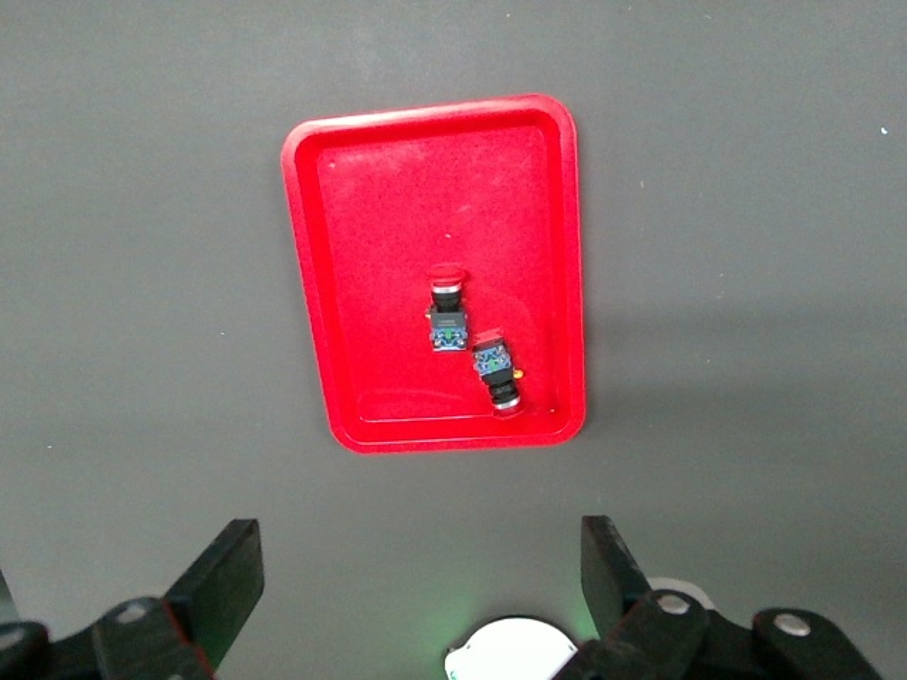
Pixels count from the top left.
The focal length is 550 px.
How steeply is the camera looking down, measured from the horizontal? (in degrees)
72
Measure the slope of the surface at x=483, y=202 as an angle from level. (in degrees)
1
